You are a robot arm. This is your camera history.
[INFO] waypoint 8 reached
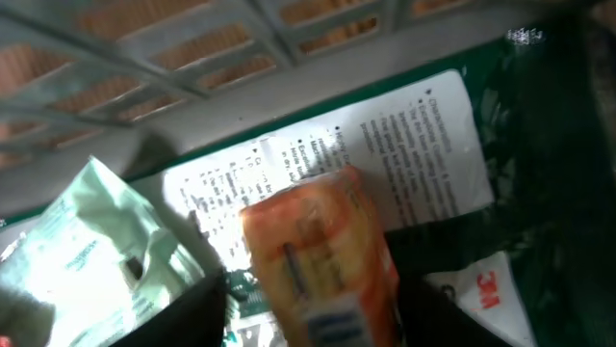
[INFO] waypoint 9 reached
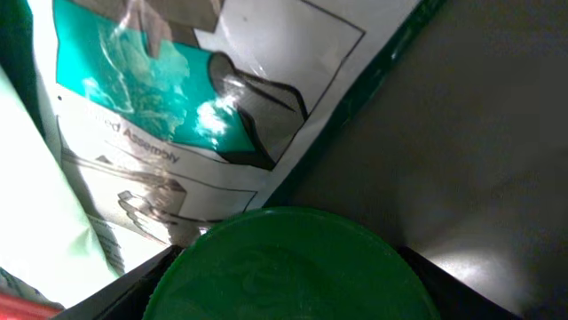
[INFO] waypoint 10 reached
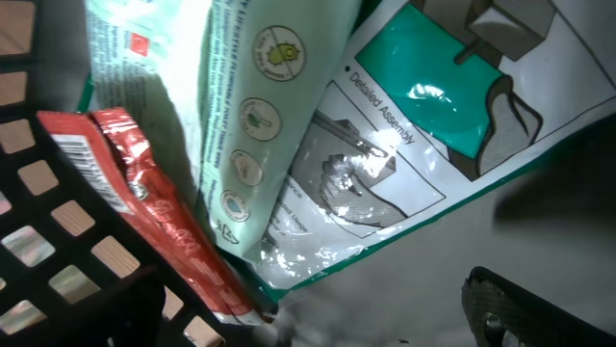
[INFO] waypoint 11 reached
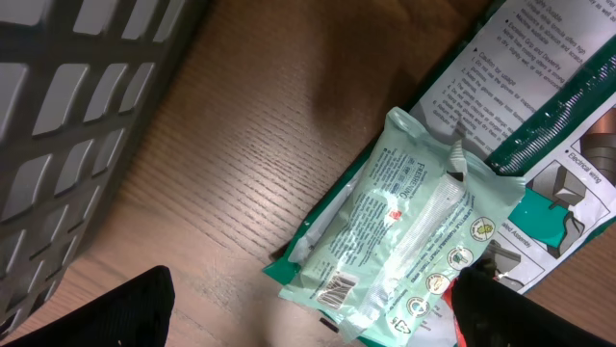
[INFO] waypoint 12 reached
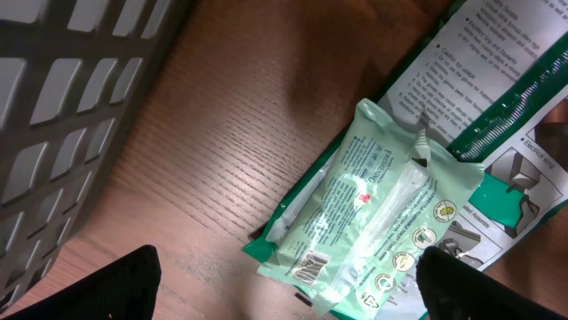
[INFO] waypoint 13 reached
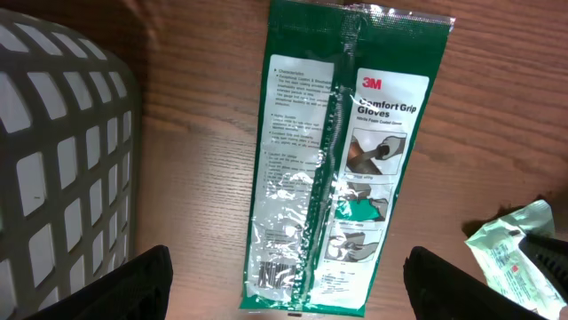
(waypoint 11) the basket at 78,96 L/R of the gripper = left
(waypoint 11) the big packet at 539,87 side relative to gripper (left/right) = right
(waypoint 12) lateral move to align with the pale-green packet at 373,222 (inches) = right: 2
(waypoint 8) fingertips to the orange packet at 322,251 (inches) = right: 0, up: 1 and back: 1
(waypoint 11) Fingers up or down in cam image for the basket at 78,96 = up
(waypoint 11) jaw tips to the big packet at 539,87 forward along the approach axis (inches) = 4
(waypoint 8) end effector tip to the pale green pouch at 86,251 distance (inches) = 3
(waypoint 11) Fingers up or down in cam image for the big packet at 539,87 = up
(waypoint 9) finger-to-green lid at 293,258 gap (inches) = 1
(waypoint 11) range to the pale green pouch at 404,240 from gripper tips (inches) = 4
